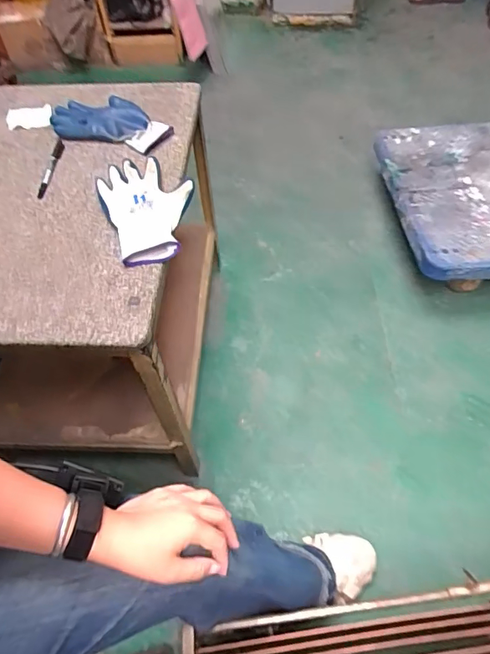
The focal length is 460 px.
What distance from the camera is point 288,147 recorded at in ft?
5.359

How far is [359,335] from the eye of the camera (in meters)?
1.174

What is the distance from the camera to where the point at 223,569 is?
0.484m

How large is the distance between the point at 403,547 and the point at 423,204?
0.834 m

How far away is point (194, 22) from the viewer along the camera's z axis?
1718mm

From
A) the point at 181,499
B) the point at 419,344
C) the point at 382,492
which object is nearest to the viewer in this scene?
the point at 181,499

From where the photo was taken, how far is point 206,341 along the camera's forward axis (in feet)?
3.809

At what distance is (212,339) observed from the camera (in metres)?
1.164

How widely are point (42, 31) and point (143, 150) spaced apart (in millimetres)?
1519

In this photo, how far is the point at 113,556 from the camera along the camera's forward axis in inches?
16.99

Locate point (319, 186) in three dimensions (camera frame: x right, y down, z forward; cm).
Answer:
(25.0, -47.4, 156.9)

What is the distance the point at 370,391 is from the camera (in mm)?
1089

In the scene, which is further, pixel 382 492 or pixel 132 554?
pixel 382 492

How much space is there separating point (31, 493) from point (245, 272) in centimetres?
97.2

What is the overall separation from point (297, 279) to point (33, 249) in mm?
771

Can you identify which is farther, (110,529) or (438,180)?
(438,180)

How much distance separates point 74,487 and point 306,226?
114.7cm

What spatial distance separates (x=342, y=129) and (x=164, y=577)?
1.654 m

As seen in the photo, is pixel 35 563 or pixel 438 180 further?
pixel 438 180

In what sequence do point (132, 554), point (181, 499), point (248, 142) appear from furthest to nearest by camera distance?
point (248, 142)
point (181, 499)
point (132, 554)

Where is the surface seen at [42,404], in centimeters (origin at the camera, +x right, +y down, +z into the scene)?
(-39.6, 15.1, 90.7)

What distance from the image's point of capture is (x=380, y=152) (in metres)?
1.418

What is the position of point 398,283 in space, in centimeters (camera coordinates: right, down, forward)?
(42.3, -12.1, 127.9)
